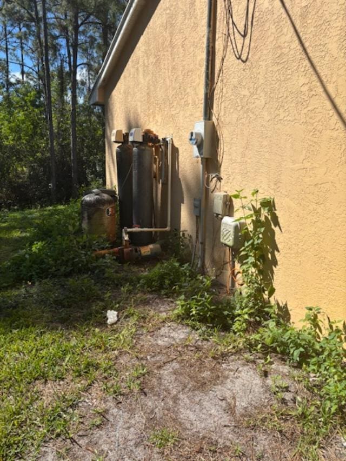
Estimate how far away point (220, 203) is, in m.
3.768
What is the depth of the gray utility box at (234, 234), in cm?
342.8
